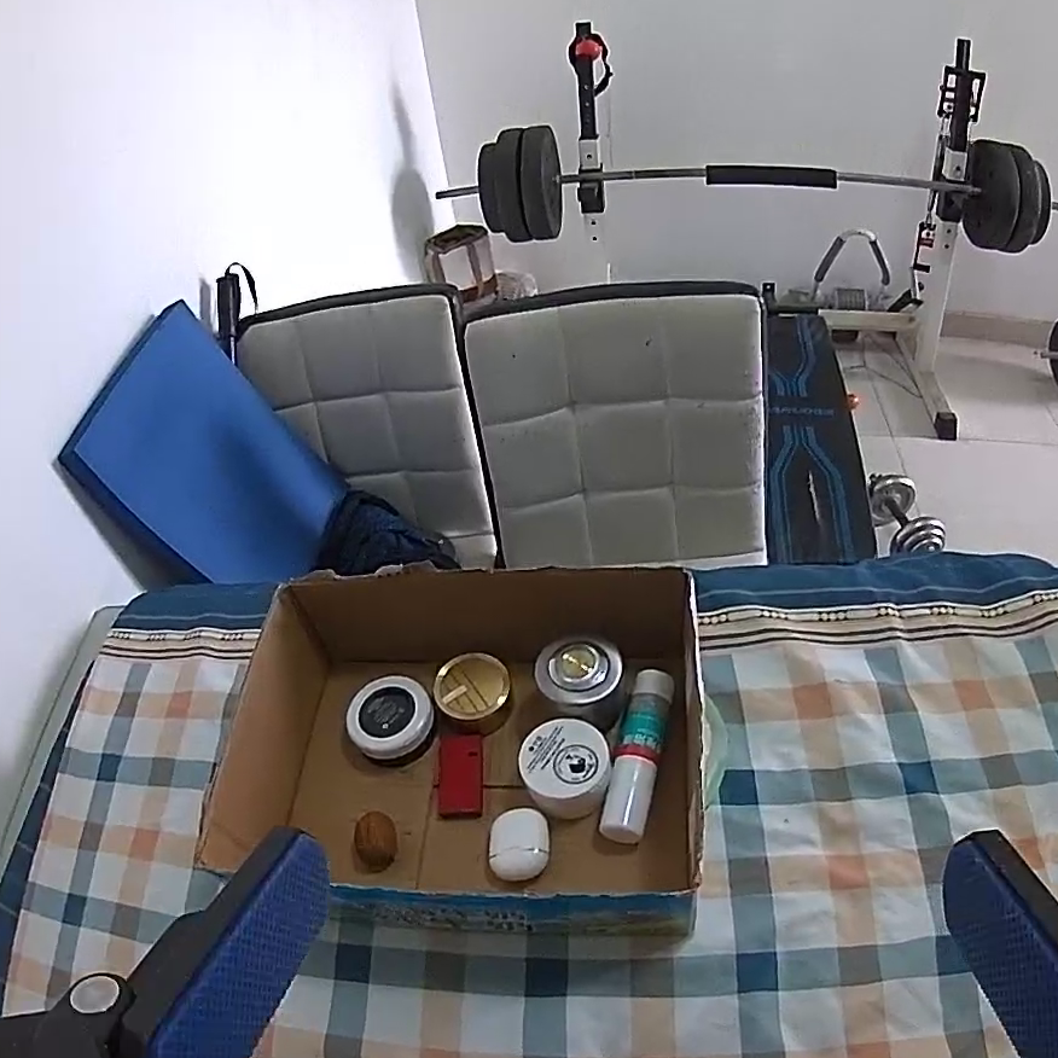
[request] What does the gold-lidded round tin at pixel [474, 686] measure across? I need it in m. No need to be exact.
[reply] 0.06
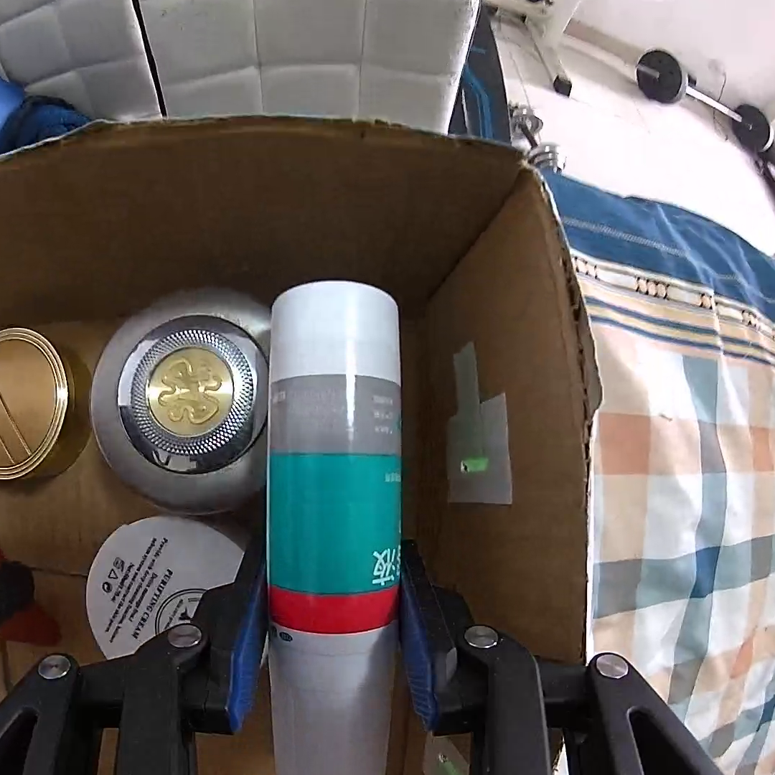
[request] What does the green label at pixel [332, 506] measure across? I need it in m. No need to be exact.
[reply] 0.03
